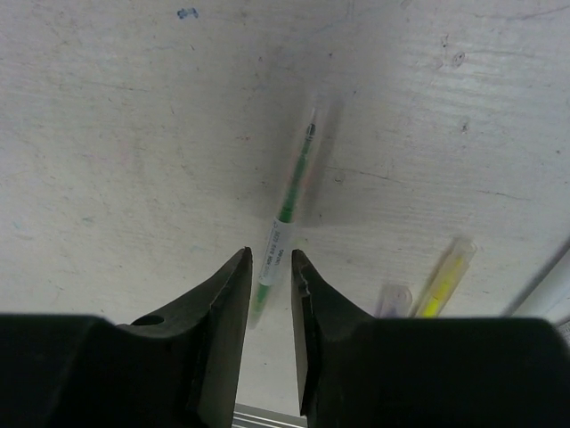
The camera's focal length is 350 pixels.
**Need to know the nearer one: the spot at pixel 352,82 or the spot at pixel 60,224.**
spot at pixel 352,82

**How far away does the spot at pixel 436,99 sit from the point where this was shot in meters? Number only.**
0.111

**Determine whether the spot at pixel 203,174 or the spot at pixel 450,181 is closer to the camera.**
spot at pixel 450,181

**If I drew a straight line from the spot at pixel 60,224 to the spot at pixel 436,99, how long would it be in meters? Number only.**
0.201

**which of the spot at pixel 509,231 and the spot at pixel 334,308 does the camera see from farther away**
spot at pixel 509,231

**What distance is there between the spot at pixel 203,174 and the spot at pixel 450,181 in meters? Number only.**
0.100

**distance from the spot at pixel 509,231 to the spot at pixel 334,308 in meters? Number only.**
0.096

